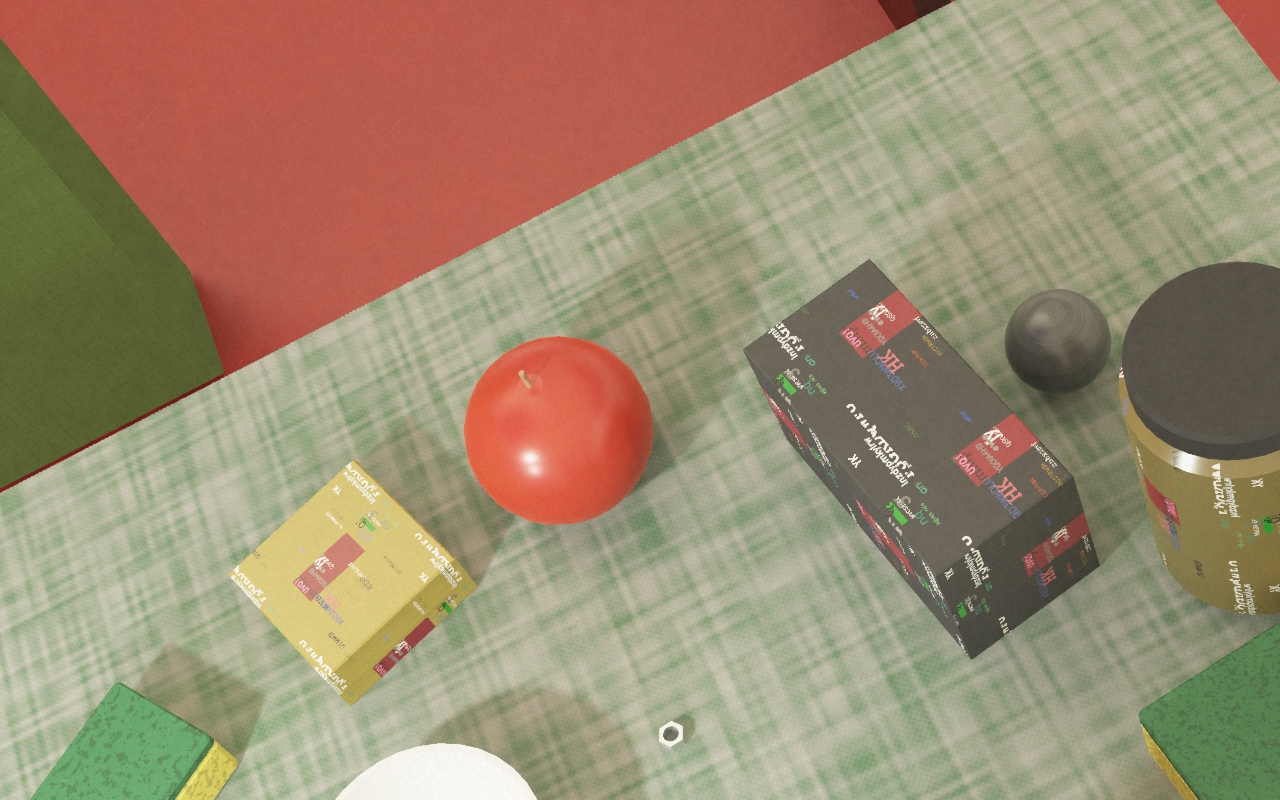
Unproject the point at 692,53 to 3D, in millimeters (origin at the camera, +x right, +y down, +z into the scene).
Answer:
(48, -318, 2126)

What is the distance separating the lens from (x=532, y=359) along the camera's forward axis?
95.2cm

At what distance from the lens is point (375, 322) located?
108.2 centimetres

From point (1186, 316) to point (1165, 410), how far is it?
38 mm

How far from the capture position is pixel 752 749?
0.912 m

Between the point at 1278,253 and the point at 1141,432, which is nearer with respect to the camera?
the point at 1141,432

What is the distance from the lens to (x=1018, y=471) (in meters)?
0.855

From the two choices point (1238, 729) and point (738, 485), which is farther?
point (738, 485)

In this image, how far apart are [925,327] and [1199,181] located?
0.167m

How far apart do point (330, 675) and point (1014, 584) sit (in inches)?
11.17

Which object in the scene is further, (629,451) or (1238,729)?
(629,451)

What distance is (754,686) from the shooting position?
0.926 meters

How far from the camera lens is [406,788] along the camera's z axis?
0.923 meters

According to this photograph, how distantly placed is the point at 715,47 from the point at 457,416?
114.1 cm

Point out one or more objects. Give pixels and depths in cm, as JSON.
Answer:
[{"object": "nut", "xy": [667, 731], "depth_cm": 92.4}, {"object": "ball", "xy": [1057, 341], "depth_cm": 92.0}]

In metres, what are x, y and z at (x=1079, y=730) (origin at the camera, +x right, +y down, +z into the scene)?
(0.166, 0.125, 0.875)

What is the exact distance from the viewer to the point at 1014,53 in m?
1.051

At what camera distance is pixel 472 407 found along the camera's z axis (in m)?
0.960
